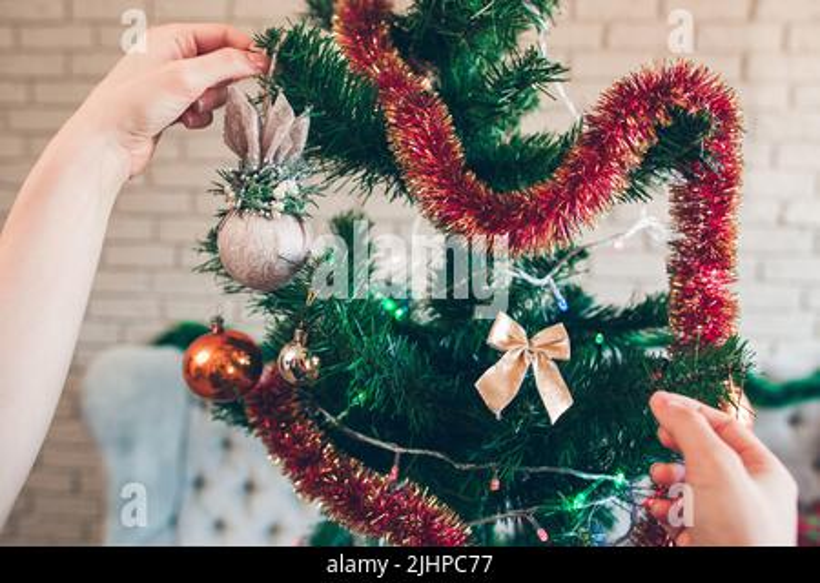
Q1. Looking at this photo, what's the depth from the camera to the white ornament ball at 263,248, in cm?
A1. Along the camera's viewing axis, the white ornament ball at 263,248 is 86.3 centimetres out.

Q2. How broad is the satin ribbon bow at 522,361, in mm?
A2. The satin ribbon bow at 522,361 measures 91 millimetres across.

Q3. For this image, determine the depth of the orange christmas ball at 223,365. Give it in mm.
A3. Along the camera's viewing axis, the orange christmas ball at 223,365 is 988 millimetres out.

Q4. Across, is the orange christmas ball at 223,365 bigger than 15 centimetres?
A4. no

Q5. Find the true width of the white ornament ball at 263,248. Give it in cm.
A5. Width-wise, the white ornament ball at 263,248 comes in at 7.2 centimetres.

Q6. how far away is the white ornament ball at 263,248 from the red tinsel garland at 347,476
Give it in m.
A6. The Euclidean distance from the red tinsel garland at 347,476 to the white ornament ball at 263,248 measures 0.233 metres.

